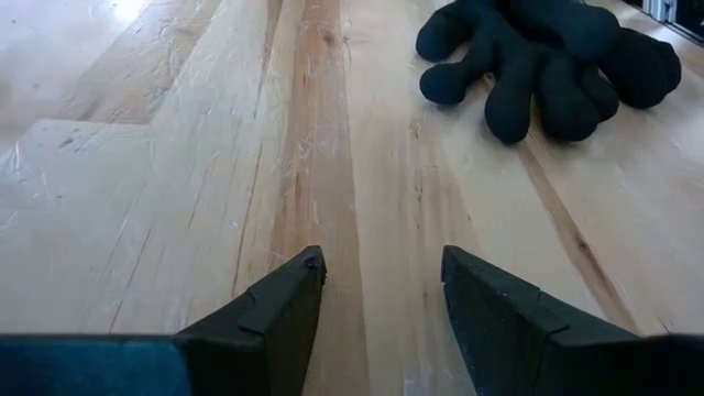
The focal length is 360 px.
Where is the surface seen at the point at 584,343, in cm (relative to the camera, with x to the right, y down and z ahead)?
(3.4, 2.1, 5.2)

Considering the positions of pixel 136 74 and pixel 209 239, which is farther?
pixel 136 74

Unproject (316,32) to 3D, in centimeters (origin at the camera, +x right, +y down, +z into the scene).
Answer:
(-2.6, -11.4, 23.9)

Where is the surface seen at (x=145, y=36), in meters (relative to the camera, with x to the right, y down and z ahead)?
(-0.123, -0.097, 0.208)

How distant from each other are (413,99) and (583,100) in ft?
0.270

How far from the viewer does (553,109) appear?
17.4 centimetres

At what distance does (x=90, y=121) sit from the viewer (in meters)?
0.150

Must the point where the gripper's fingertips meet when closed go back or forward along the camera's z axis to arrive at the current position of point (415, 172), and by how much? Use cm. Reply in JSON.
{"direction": "forward", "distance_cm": 4.2}

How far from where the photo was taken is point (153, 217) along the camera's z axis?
12.0cm

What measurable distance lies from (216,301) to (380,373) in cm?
5.0

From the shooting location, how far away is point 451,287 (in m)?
0.098

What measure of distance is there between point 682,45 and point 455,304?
1.218 ft

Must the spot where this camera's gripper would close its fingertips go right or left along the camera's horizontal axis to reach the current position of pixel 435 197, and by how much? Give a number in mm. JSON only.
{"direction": "right", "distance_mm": 22}

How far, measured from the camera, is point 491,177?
0.155m

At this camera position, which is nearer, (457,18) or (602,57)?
(602,57)

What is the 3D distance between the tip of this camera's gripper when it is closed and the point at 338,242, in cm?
2.0

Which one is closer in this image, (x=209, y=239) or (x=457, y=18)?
(x=209, y=239)

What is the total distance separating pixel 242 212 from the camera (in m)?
0.125

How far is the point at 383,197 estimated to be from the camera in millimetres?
139

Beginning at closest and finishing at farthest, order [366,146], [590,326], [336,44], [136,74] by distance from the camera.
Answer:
[590,326], [366,146], [136,74], [336,44]

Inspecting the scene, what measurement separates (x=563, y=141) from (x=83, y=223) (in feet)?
0.687

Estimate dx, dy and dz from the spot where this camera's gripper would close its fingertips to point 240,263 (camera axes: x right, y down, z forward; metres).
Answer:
(-0.046, 0.001, 0.002)

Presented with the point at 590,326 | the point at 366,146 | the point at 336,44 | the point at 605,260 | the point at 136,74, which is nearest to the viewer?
the point at 590,326

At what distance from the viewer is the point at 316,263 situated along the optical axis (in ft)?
0.307

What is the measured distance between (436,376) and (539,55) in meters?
0.191

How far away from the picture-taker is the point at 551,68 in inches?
7.68

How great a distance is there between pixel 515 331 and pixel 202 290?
0.273ft
